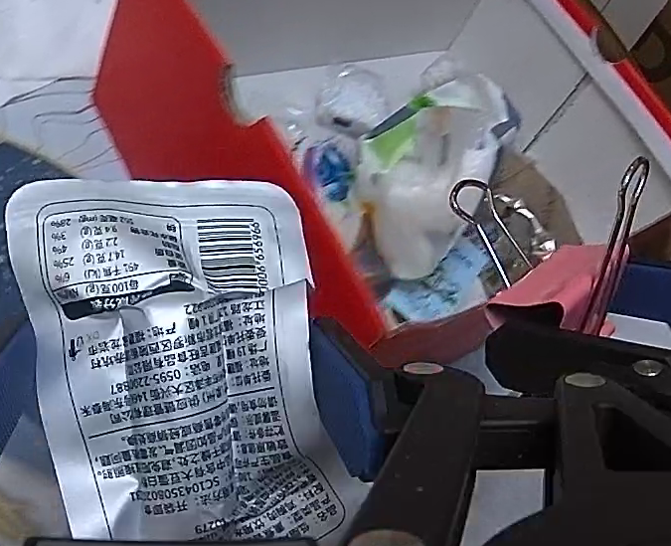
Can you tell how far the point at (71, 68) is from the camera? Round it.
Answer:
Close to 38 cm.
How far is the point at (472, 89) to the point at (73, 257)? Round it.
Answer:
27 cm or so.
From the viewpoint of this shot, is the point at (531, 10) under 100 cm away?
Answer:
Yes.
